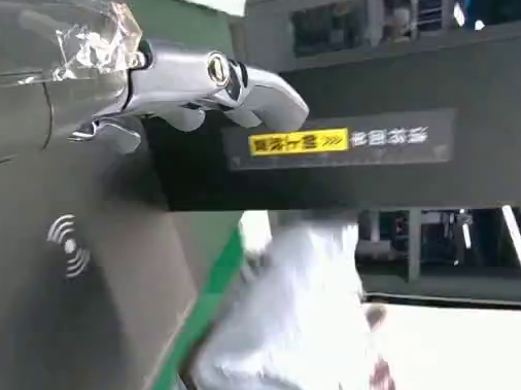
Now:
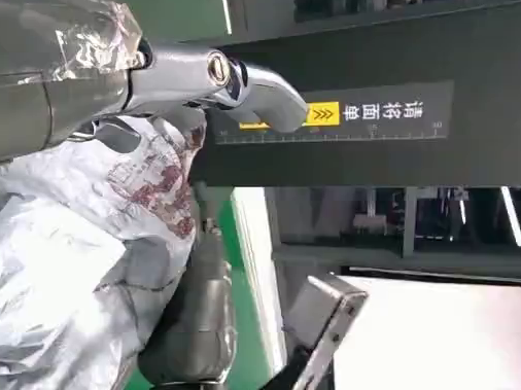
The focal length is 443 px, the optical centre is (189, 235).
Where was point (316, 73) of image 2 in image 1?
[322, 102]
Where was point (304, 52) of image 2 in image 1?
[312, 83]
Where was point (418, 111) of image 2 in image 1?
[422, 136]
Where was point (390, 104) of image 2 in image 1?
[396, 130]
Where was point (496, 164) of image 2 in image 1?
[499, 182]
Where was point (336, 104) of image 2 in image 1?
[344, 131]
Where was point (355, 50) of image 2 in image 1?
[360, 81]
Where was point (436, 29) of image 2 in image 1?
[435, 60]
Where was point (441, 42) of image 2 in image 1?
[440, 72]
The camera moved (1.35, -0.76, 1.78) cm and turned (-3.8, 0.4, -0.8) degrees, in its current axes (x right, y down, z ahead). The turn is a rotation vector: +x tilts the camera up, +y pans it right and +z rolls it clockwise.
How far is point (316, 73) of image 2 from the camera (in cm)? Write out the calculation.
Match in image 1: (322, 102)
Lens distortion: small
Corrected for the turn = (322, 102) rotated by (3.8, -0.4, 0.8) degrees = (324, 72)
Disparity in x = 324 - 316 = 8 px, too small to triangulate
Depth by eye ≈ 37.9 cm
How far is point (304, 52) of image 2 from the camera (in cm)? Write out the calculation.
Match in image 1: (312, 83)
Lens distortion: small
Corrected for the turn = (312, 83) rotated by (3.8, -0.4, 0.8) degrees = (314, 51)
Disparity in x = 314 - 304 = 10 px
Pixels from centre = 314 - 189 = 125 px
Depth = (focal length * move right - pixels from centre * move ahead) / disparity = (443 * 1.35 - 125 * 1.78) / 10 = (598.05 - 222.5) / 10 = 375.55 / 10 = 37.6 cm
